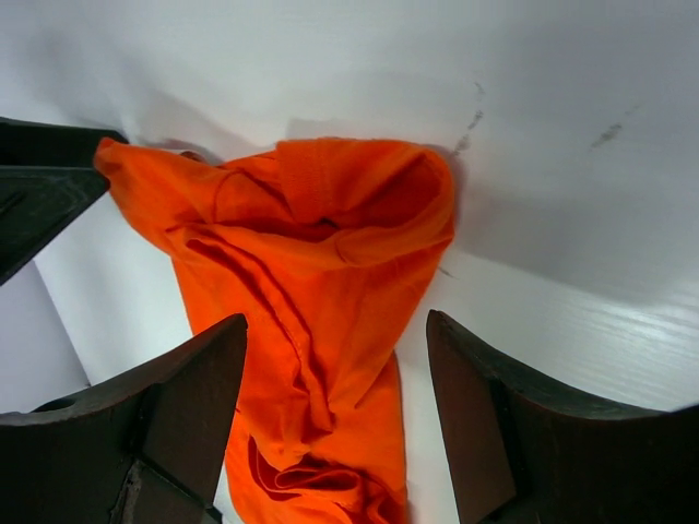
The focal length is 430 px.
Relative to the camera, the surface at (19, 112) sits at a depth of 420 millimetres.
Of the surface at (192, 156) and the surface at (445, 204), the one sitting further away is the surface at (192, 156).
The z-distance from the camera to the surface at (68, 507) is 60 millimetres.
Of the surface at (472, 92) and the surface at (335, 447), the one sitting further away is the surface at (335, 447).
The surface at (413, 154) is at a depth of 150 millimetres.
